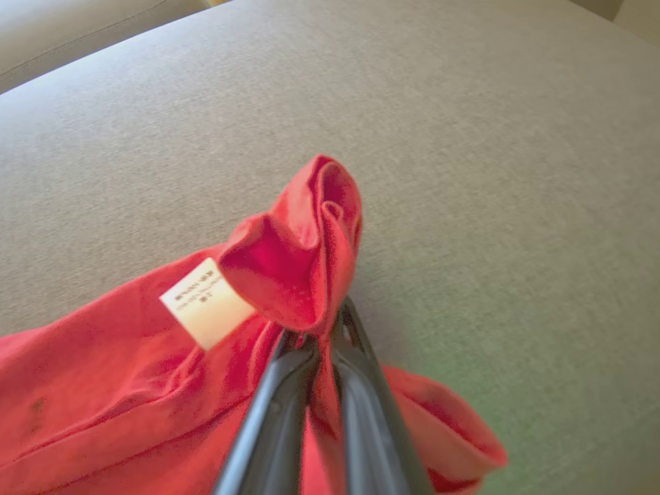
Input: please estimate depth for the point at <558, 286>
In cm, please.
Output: 14.8cm
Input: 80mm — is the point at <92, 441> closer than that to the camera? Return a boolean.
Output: False
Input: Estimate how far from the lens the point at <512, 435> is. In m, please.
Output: 0.121m
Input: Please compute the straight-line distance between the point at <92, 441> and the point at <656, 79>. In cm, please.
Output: 34.7cm
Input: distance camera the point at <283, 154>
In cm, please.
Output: 19.7cm
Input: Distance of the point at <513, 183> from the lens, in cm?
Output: 17.6cm
